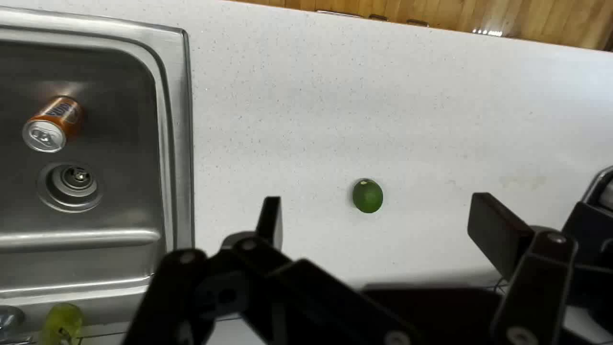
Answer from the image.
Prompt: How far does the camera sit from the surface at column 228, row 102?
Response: Roughly 54.2cm

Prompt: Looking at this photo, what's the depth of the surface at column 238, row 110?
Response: Roughly 55.1cm

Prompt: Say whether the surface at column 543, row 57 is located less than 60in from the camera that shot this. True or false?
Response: True

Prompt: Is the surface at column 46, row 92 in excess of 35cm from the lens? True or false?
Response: True

